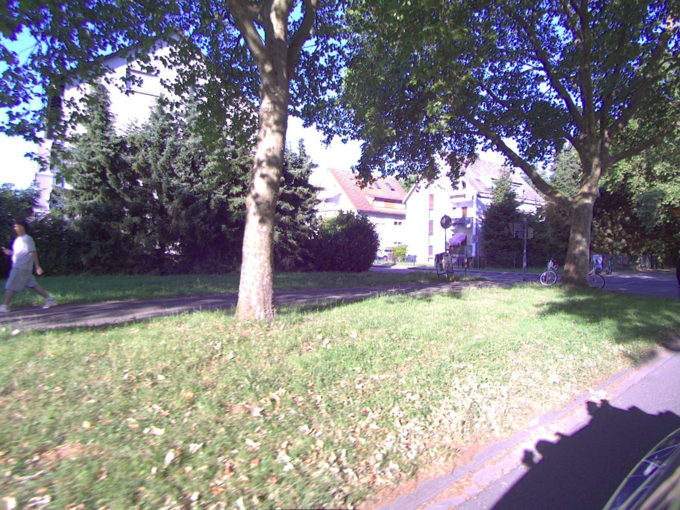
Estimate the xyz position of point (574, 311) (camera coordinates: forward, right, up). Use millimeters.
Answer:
(9170, 4902, -1134)

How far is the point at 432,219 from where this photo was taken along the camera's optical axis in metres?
48.3

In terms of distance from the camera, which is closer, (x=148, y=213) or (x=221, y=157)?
(x=221, y=157)

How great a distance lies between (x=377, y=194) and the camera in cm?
6142

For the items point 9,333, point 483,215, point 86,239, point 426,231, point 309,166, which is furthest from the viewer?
point 426,231

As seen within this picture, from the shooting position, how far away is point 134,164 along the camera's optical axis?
19.6m

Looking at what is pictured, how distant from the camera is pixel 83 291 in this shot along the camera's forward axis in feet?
32.1

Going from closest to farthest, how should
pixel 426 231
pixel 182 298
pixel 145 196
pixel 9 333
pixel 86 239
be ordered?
pixel 9 333, pixel 182 298, pixel 86 239, pixel 145 196, pixel 426 231

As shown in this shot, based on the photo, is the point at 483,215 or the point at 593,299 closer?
the point at 593,299

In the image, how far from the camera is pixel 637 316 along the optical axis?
29.3 feet

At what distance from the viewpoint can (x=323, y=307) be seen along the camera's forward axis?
858 cm

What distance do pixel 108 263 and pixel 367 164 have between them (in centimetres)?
1269

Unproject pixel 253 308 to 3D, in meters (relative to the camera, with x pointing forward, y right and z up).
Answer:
(6.53, -1.36, -0.80)

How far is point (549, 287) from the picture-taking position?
47.6 feet

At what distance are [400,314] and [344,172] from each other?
185ft

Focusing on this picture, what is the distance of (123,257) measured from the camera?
19.5 meters

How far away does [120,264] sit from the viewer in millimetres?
19594

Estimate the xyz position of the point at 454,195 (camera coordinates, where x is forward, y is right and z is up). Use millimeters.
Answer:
(45094, 12050, 6055)

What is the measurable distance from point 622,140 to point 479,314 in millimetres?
19477

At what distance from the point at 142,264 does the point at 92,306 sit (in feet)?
39.8

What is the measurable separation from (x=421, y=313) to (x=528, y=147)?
16.4 meters

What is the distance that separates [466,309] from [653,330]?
312 centimetres

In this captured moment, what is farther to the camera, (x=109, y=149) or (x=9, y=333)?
(x=109, y=149)
